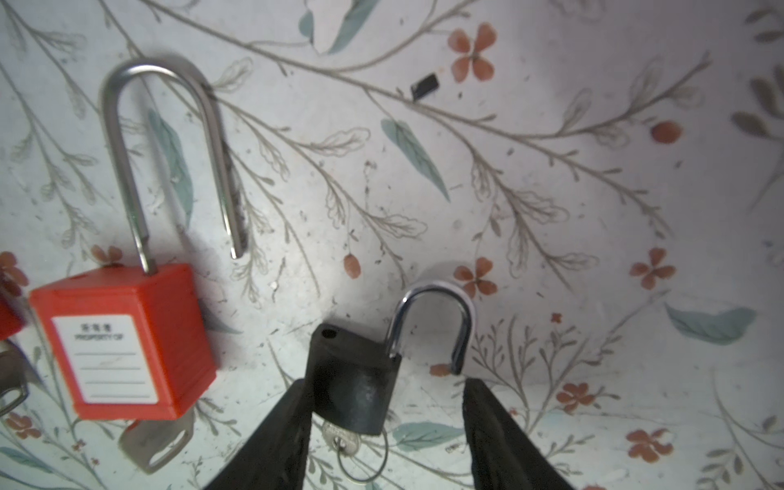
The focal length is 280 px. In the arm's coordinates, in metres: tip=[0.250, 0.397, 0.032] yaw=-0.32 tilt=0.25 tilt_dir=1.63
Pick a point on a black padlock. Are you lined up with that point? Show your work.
Black padlock: at (352, 364)
Spot straight below the gripper: (386, 393)
Gap right in the picture ~ -0.011 m
Gap up in the picture ~ 0.012 m
Picture right, in the arm's axes = (cos(yaw), sin(yaw)) = (cos(-0.32), sin(-0.32)) = (0.949, -0.315)
Picture up, in the arm's axes = (-sin(yaw), cos(yaw)) = (0.315, 0.949)
Move = gap right * picture right + gap up * picture up = -0.011 * (0.949, -0.315) + 0.012 * (0.315, 0.949) = (-0.007, 0.015) m
Target = tip + move = (0.250, 0.397) + (-0.007, 0.015) = (0.243, 0.412) m
Distance to move = sqrt((-0.007)**2 + 0.015**2) = 0.017 m
Lined up (within 0.02 m)? 0.017 < 0.02, so yes
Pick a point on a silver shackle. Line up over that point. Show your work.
Silver shackle: at (129, 70)
Spot straight below the gripper: (386, 393)
Gap right in the picture ~ -0.073 m
Gap up in the picture ~ 0.095 m
Picture right, in the arm's axes = (cos(yaw), sin(yaw)) = (cos(-0.32), sin(-0.32)) = (0.949, -0.315)
Picture up, in the arm's axes = (-sin(yaw), cos(yaw)) = (0.315, 0.949)
Move = gap right * picture right + gap up * picture up = -0.073 * (0.949, -0.315) + 0.095 * (0.315, 0.949) = (-0.039, 0.113) m
Target = tip + move = (0.250, 0.397) + (-0.039, 0.113) = (0.211, 0.510) m
Distance to move = sqrt((-0.039)**2 + 0.113**2) = 0.120 m
Lined up before moving (within 0.02 m)? 0.120 >= 0.02, so no
